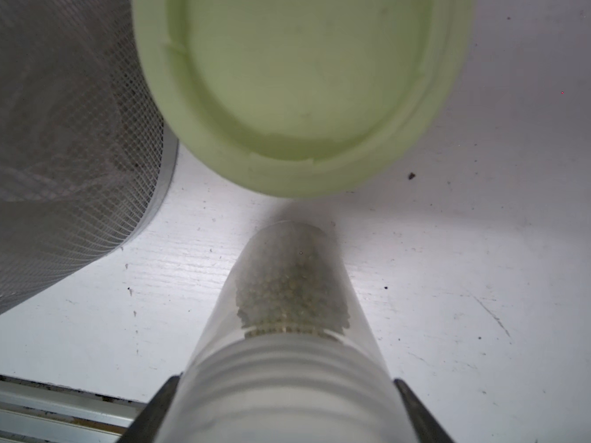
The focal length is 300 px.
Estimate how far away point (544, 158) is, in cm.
16.8
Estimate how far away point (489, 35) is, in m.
0.158
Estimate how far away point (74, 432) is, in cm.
24.9
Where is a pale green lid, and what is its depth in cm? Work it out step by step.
Position in the image: (302, 63)
Edges: (146, 80), (453, 80)
Apparent size = 453 − 146 = 307 px
Real size ≈ 7.5 cm
Depth = focal length × real size / apparent size = 300 × 7.5 / 307 = 7.3 cm
